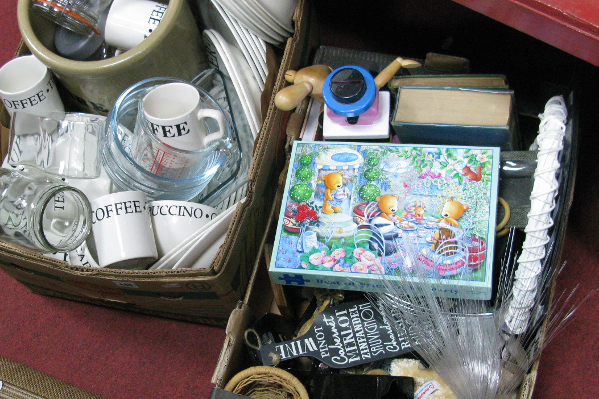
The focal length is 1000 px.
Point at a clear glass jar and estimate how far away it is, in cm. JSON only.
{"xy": [25, 208], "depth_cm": 142.1}
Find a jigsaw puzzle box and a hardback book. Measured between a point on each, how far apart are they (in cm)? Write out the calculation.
Jigsaw puzzle box: pixel (387, 216), depth ≈ 131.1 cm
Hardback book: pixel (456, 117), depth ≈ 135.2 cm
Gap across the image ≈ 16.6 cm
Depth gap = 135.2 - 131.1 = 4.1 cm
Distance = √(gap across the image² + depth gap²) = √(16.6² + 4.1²) = 17.1 cm
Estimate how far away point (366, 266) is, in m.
1.29
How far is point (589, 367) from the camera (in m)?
1.49
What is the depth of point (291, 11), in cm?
150.3
